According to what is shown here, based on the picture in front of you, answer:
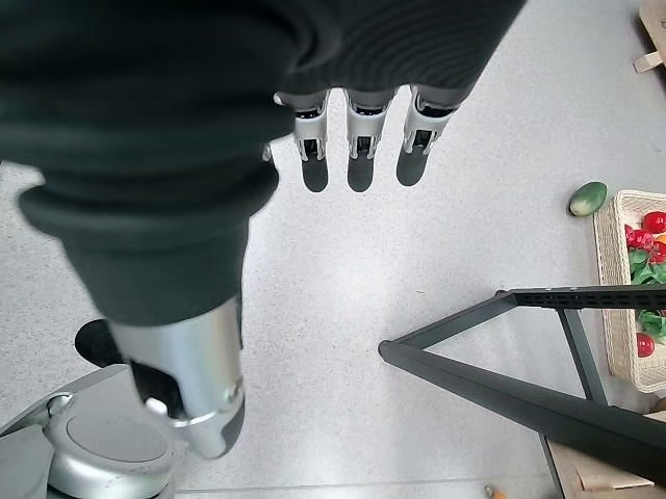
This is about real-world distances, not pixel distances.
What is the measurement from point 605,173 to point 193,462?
112.3cm

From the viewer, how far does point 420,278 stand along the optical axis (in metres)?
0.646

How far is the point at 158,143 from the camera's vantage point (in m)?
0.051

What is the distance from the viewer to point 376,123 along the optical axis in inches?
5.88

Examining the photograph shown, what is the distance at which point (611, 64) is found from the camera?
90.6 cm

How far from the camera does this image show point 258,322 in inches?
21.55

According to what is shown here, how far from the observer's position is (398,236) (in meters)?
0.643

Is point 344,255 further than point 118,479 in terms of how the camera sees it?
Yes

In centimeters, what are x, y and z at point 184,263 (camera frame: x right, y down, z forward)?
(-2.6, -0.1, 6.5)

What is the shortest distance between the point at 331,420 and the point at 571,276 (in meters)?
0.645

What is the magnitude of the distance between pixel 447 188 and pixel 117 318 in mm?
717

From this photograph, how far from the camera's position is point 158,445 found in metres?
0.215

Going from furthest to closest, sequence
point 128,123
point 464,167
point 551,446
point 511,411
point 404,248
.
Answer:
point 464,167 → point 404,248 → point 511,411 → point 551,446 → point 128,123

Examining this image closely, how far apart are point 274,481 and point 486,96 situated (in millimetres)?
891

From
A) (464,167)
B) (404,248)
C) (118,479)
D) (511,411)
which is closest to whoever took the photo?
(118,479)

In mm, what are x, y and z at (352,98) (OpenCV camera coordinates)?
(14, -65, 128)

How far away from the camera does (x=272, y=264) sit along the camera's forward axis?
1.855ft

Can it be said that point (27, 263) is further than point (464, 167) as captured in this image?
No

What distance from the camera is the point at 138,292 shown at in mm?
67

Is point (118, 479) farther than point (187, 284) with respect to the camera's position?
Yes

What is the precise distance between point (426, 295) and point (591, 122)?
0.692 m

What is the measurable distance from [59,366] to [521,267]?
2.817 feet

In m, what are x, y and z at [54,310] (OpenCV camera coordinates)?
(-0.369, 0.062, 0.465)
